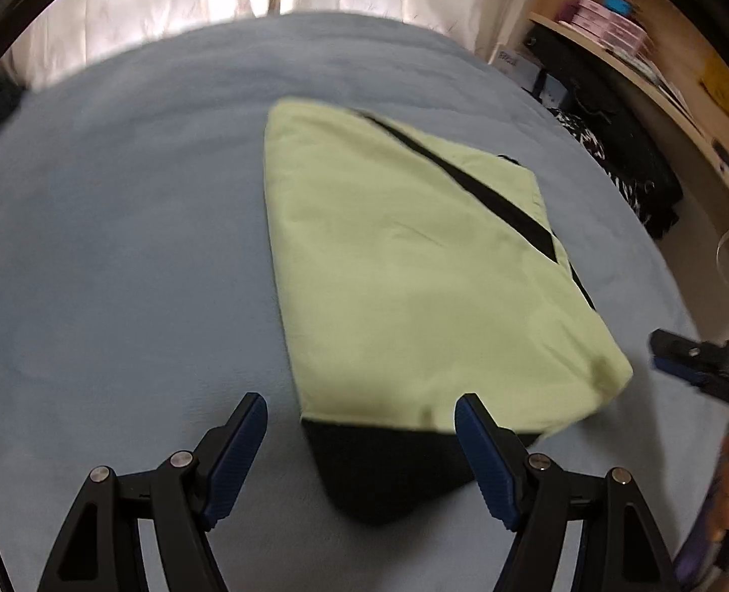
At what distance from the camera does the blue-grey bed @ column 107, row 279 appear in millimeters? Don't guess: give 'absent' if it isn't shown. around 187 mm
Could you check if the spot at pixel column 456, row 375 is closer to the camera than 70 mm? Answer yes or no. no
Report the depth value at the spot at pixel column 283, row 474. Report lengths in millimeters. around 151 mm
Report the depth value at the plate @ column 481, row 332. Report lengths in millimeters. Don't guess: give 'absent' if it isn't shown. absent
